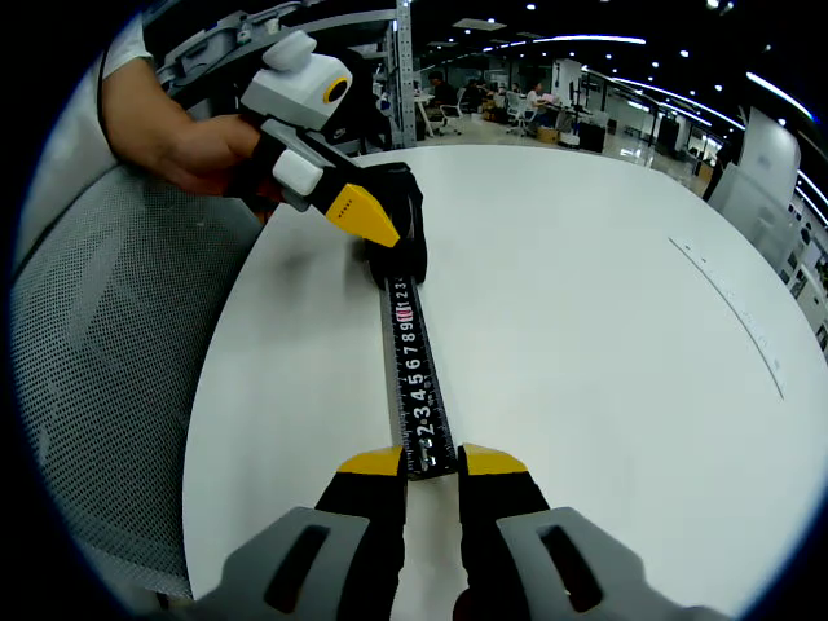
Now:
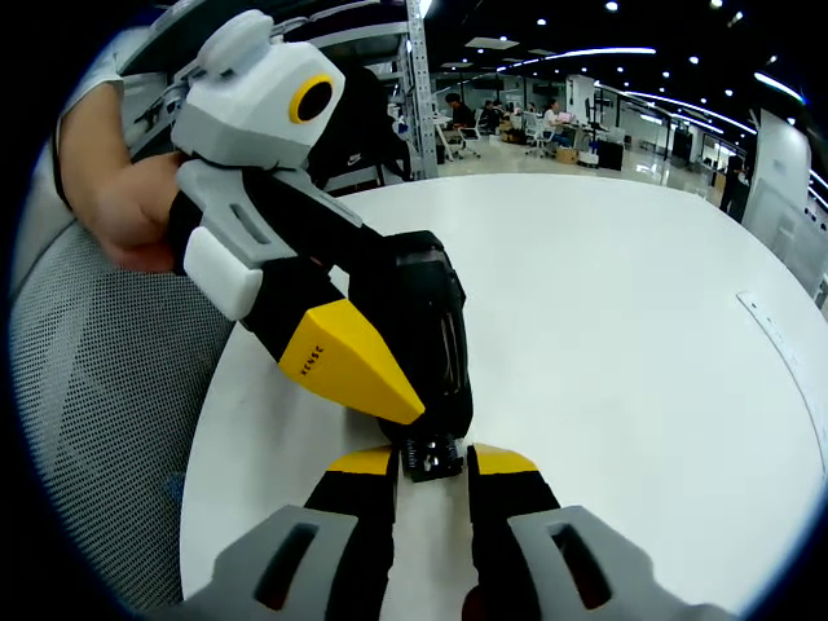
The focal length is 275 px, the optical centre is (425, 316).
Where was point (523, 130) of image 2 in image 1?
[505, 109]
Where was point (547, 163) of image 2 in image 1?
[528, 142]
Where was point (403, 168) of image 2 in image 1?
[384, 141]
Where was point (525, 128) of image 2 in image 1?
[508, 108]
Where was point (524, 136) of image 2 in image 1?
[506, 115]
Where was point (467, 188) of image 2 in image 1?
[439, 155]
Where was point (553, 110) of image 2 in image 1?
[536, 91]
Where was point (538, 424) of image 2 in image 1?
[474, 283]
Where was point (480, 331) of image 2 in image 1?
[437, 237]
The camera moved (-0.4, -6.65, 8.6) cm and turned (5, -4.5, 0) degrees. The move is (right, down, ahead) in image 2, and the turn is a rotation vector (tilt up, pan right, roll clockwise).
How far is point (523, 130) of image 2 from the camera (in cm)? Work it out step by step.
In image 1: (505, 109)
Lens distortion: too large to triangulate
Depth ≈ 394.2 cm
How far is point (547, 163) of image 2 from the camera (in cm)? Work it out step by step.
In image 1: (528, 142)
Lens distortion: too large to triangulate
Depth ≈ 339.0 cm
